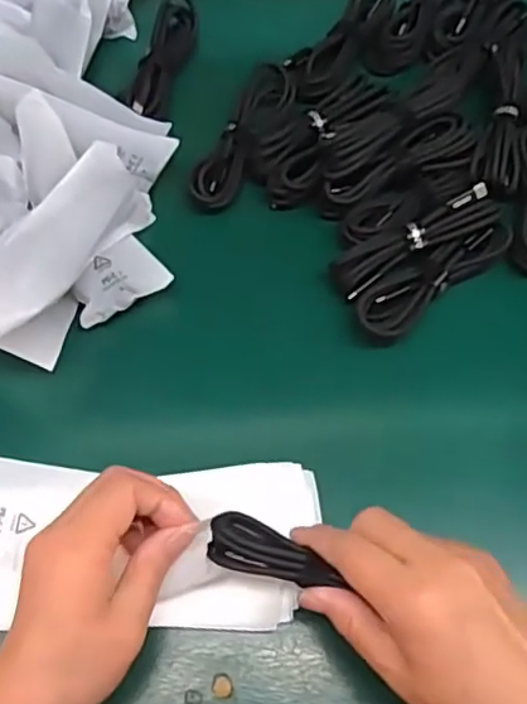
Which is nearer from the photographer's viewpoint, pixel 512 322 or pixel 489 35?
pixel 512 322

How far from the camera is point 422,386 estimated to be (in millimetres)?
441

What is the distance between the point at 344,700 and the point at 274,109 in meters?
0.38

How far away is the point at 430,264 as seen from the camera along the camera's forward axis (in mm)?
450

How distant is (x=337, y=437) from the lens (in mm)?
445

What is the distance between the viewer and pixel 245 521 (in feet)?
1.13

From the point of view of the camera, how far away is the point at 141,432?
1.420ft

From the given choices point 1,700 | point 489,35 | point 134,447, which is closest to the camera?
point 1,700

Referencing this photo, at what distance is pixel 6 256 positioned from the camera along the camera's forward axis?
38.9 centimetres

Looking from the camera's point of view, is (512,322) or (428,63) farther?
(428,63)

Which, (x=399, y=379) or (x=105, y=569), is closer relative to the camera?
(x=105, y=569)

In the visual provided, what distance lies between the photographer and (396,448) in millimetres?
437

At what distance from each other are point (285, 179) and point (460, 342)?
0.15 meters

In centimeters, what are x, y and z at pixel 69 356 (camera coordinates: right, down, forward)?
(-12.0, 0.3, 43.1)

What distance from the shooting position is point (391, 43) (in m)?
0.53

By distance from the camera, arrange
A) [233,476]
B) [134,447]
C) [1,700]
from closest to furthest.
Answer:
[1,700] < [233,476] < [134,447]

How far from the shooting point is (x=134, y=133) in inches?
18.04

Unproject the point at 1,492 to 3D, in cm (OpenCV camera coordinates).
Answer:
(-14.8, 7.9, 38.5)

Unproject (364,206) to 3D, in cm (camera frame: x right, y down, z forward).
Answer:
(6.4, -9.2, 46.9)

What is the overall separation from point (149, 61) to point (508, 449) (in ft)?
1.16

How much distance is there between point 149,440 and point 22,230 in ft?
0.47

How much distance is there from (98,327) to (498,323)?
247 millimetres

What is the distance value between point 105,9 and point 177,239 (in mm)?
192
